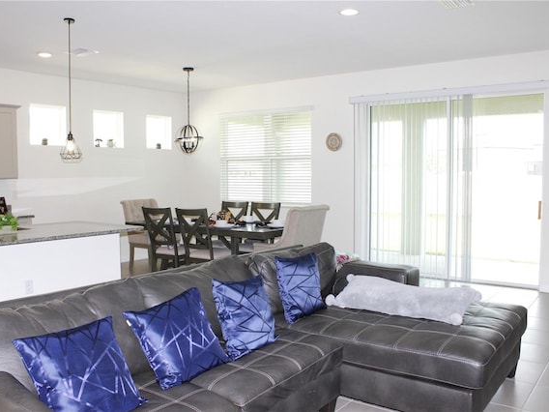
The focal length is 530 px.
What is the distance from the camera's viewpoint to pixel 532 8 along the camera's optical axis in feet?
14.3

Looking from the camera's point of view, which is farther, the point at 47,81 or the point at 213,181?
the point at 213,181

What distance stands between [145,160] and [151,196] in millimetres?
596

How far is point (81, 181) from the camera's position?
7527 mm

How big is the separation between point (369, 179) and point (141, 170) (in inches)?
142

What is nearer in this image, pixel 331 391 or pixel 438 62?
pixel 331 391

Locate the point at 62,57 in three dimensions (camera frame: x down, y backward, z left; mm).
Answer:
(-1718, -6098, 2457)

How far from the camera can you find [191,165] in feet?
29.7

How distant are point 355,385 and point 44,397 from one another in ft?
5.63

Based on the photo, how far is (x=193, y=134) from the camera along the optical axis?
902cm

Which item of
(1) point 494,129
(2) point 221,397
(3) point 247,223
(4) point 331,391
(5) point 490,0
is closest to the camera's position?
(2) point 221,397

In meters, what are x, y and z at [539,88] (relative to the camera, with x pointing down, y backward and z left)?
(-1.32, -5.93, -2.99)

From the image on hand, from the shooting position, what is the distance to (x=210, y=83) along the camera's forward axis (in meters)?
8.02

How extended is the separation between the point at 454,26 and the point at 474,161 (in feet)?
6.62

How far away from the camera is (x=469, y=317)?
3.29 m

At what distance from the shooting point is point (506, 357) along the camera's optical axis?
309 centimetres

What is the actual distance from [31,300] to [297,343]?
1.33 meters

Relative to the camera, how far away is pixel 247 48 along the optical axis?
5.75m

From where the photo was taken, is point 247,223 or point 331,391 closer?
point 331,391

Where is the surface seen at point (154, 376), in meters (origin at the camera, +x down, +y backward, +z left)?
(0.77, -2.37, 0.54)

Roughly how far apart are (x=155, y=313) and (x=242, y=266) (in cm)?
98

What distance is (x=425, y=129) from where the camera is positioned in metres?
6.71

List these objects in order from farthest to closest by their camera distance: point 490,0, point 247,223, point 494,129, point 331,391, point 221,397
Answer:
point 494,129, point 247,223, point 490,0, point 331,391, point 221,397
